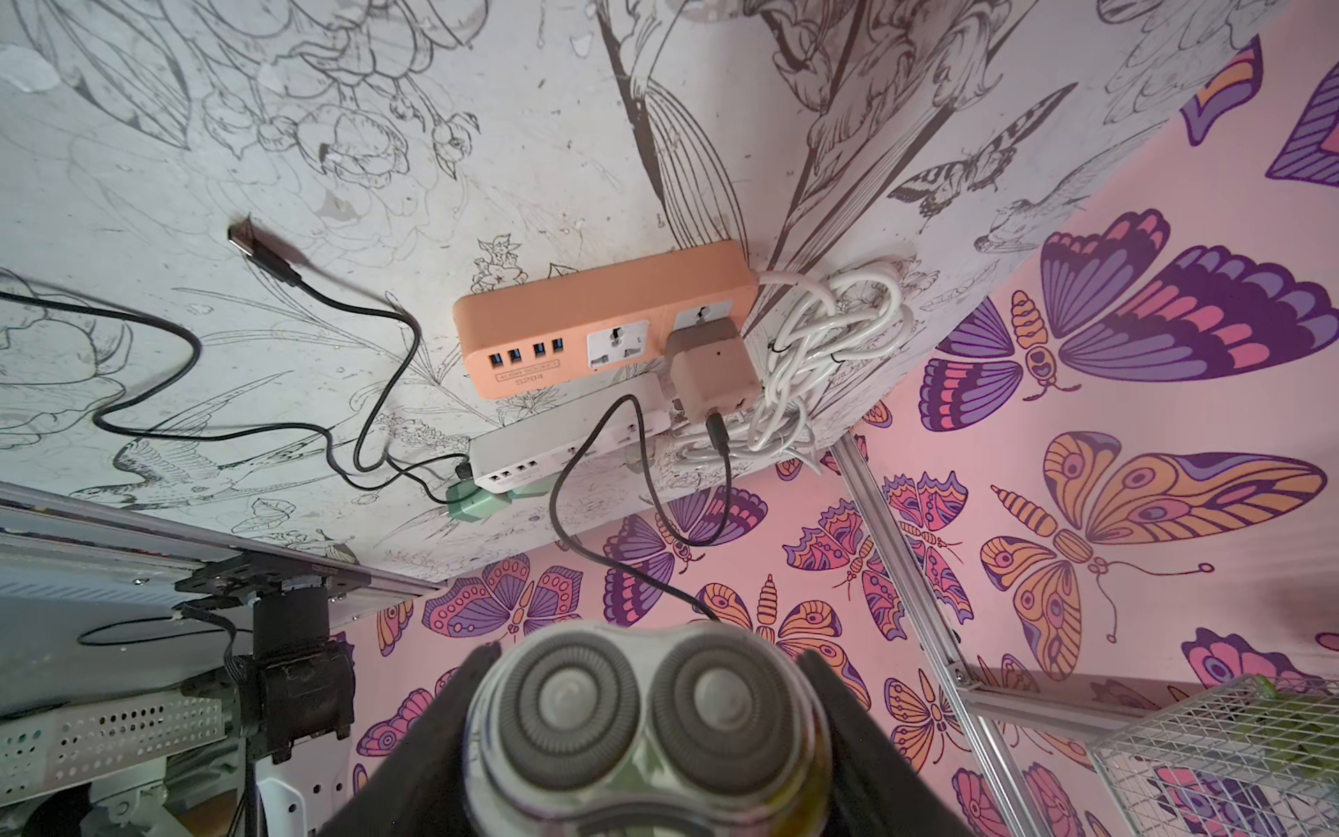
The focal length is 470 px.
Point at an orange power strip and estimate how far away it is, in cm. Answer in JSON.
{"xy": [546, 333], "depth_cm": 23.0}
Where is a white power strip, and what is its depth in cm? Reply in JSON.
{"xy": [518, 455], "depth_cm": 35.8}
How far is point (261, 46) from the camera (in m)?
0.129
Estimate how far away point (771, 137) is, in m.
0.212
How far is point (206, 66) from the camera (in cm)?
12.8
